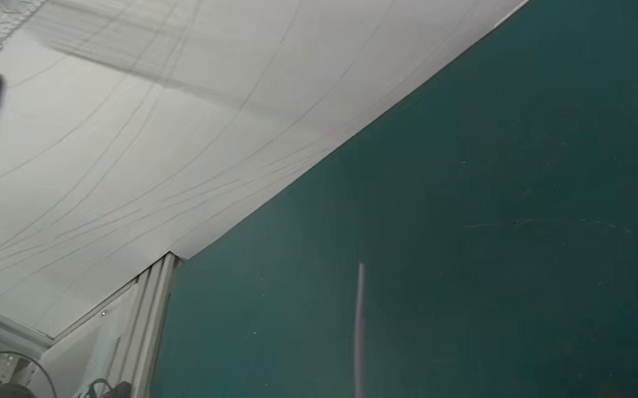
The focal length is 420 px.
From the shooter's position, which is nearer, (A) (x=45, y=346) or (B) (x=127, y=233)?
(B) (x=127, y=233)

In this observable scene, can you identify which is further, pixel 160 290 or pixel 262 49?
pixel 160 290

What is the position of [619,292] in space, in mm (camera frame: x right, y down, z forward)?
(192, 56, 251)

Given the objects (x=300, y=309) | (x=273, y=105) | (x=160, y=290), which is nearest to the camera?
(x=300, y=309)

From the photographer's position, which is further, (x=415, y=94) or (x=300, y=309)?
(x=415, y=94)

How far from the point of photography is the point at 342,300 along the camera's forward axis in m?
0.399

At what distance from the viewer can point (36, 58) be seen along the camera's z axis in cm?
51.8

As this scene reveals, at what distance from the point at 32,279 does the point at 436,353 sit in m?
0.657

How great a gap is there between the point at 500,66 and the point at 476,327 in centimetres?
30.7

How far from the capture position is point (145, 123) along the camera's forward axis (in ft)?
1.873

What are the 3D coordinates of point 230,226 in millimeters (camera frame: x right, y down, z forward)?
(-134, 40, 671)

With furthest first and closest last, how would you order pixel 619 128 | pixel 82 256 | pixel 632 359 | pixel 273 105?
pixel 82 256, pixel 273 105, pixel 619 128, pixel 632 359

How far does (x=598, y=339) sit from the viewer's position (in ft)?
0.798

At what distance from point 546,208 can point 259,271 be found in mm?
329

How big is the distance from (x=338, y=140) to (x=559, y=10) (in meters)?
0.311

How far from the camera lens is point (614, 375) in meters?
0.227

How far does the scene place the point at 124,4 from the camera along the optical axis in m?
0.492

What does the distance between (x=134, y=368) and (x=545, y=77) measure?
58.2 centimetres

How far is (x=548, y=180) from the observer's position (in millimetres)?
336

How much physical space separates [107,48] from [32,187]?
228mm

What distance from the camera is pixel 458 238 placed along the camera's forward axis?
358 mm

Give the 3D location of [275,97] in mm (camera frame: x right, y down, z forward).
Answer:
(-53, -126, 563)

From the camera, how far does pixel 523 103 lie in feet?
1.351
